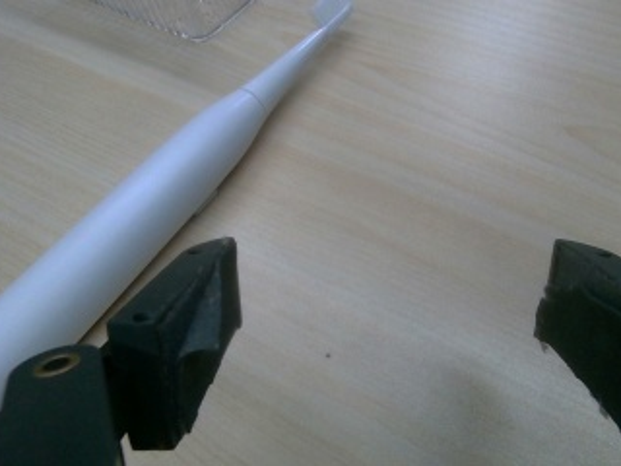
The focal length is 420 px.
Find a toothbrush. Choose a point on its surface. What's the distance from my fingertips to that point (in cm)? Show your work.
Where the fingertips would meet: pixel (385, 265), depth ~ 11.2 cm
Toothbrush: pixel (43, 313), depth ~ 12.7 cm
Forward = object depth - fingertip depth = 12.7 - 11.2 = 1.5 cm
Right of the fingertips ~ -10.2 cm
Down from the fingertips ~ 1.6 cm
Total distance = sqrt(forward**2 + right**2 + down**2) = sqrt(1.5**2 + (-10.2)**2 + 1.6**2) = 10.4 cm
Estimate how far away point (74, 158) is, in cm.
17.9
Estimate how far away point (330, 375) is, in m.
0.133
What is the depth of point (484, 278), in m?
0.148
